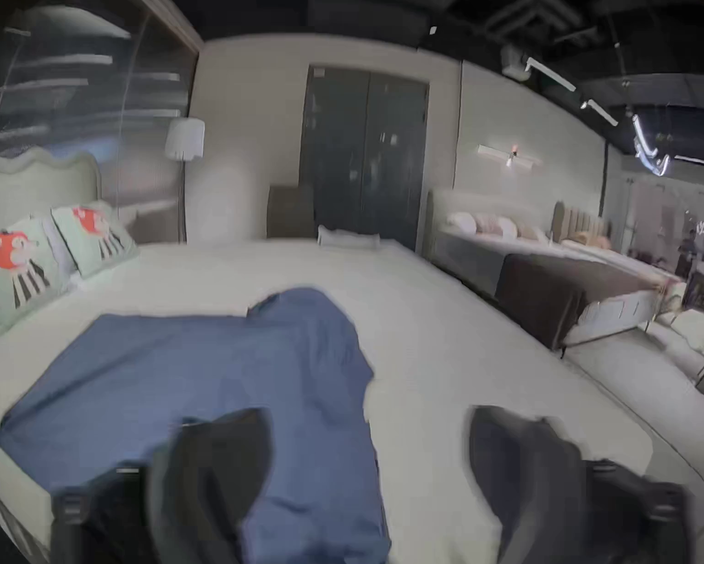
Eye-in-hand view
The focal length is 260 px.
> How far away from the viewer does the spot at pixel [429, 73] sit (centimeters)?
247.2 cm
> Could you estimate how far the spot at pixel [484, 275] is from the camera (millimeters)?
1942 mm
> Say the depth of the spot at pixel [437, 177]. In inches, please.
115.9 in
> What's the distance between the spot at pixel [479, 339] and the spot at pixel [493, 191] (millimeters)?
3349 mm
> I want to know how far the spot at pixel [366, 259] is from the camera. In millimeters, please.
1058 mm
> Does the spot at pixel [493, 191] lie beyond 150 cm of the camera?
yes
